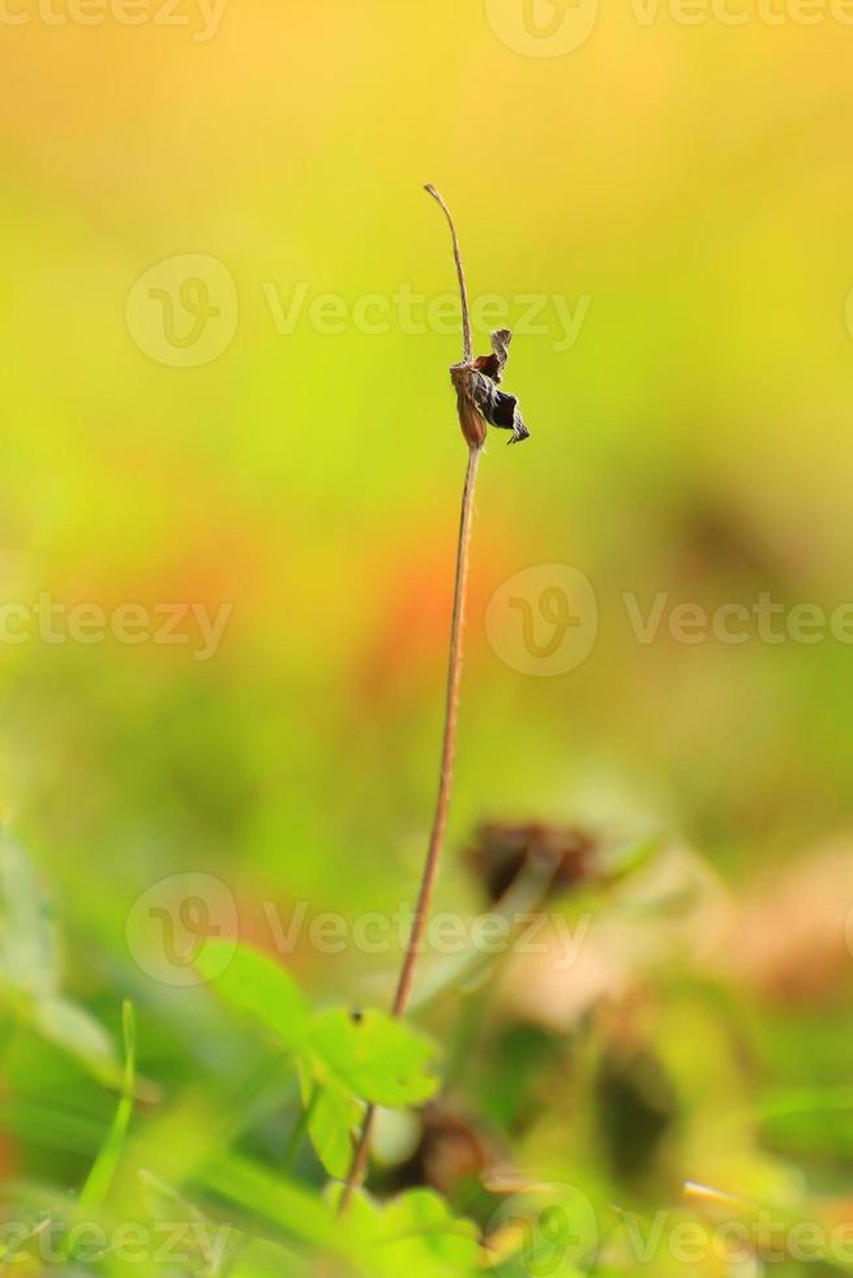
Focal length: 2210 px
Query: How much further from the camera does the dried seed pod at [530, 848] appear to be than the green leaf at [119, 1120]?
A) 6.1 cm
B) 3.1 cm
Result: A
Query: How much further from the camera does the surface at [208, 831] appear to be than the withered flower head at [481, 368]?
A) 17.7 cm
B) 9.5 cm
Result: A
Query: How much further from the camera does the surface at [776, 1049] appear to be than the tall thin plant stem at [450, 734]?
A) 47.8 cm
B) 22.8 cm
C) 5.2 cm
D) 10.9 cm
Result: D
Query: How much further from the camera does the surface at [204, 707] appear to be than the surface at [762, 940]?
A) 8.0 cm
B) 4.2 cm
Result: A
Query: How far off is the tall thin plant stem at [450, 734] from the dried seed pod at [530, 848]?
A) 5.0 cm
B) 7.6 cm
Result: B
